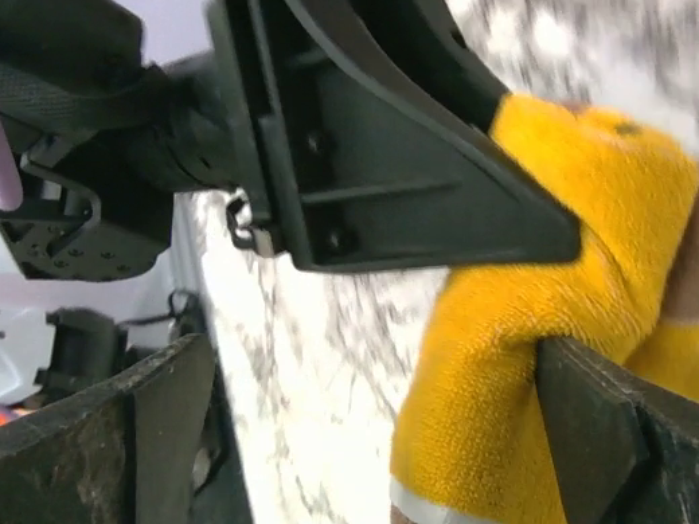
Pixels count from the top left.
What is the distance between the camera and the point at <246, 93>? 7.0 in
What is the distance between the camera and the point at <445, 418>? 5.7 in
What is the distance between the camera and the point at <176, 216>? 29.7 in
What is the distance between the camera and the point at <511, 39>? 11.9 in
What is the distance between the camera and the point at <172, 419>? 4.8 in
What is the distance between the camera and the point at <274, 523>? 15.5 in
